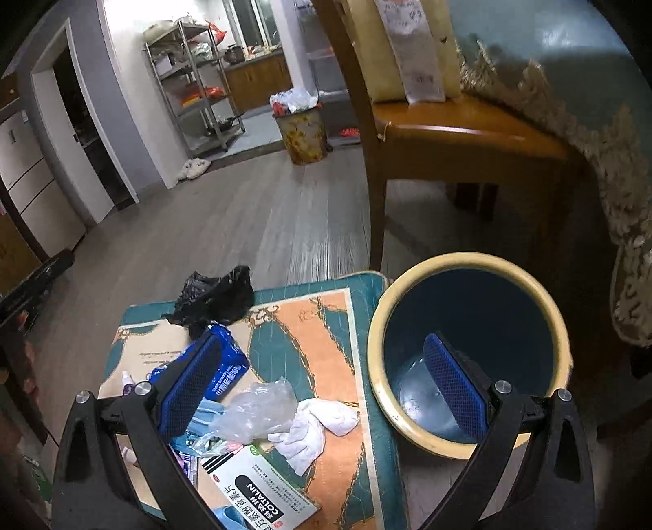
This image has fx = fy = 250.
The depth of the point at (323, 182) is 105 centimetres.
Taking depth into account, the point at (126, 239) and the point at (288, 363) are 154 centimetres apart.
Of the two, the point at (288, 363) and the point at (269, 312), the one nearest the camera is the point at (288, 363).
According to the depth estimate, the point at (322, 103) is 105 centimetres from the camera.
